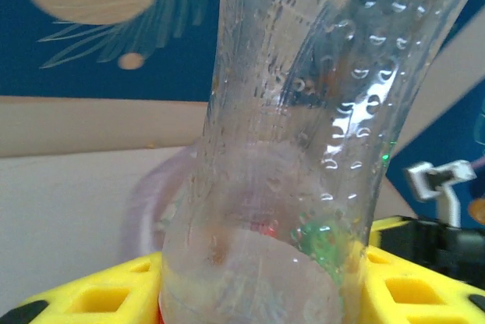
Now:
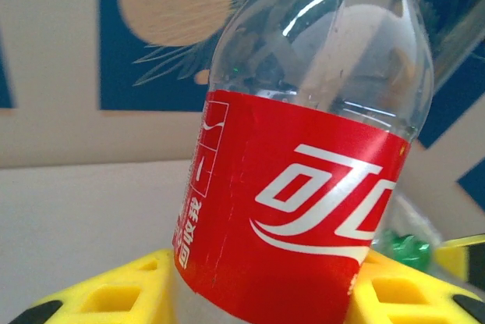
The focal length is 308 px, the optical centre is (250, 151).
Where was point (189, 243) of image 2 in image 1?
moved
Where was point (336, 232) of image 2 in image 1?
out of view
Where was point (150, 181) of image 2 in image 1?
[69, 177]
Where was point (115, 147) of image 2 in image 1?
[22, 139]
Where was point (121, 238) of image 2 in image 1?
[32, 246]
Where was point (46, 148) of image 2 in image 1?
out of view
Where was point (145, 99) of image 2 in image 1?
[57, 84]
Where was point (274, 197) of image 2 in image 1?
out of view
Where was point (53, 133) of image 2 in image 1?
out of view
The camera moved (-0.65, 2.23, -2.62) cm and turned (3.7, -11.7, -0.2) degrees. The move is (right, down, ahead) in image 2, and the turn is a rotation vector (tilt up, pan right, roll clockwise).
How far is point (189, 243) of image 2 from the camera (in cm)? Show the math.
Same point in image 1: it moved, so can't triangulate
Depth ≈ 7.2 cm
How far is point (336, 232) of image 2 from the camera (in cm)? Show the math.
Same point in image 1: out of view, so can't triangulate
Depth ≈ 6.5 cm
